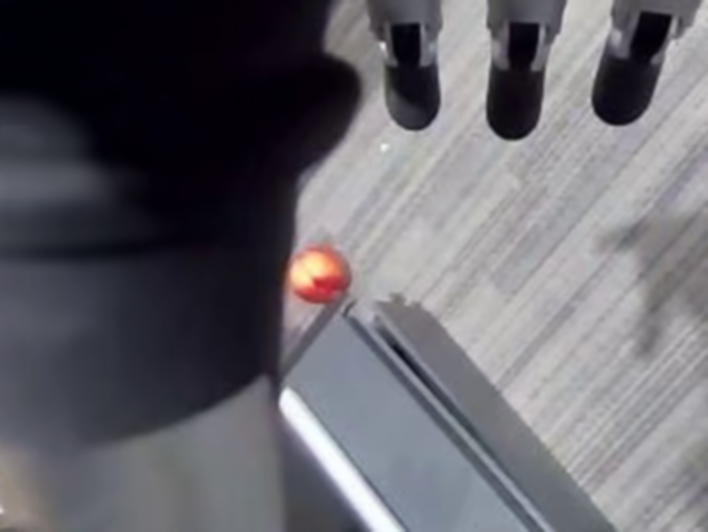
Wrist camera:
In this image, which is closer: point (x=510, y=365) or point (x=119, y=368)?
point (x=119, y=368)

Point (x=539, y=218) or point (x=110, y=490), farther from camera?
point (x=539, y=218)

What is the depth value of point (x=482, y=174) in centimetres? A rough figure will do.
67

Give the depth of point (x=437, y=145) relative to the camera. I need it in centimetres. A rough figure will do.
69

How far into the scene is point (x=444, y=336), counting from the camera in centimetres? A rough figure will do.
65

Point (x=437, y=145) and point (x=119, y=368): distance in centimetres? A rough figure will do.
65

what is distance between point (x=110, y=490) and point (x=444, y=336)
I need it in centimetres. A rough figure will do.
59

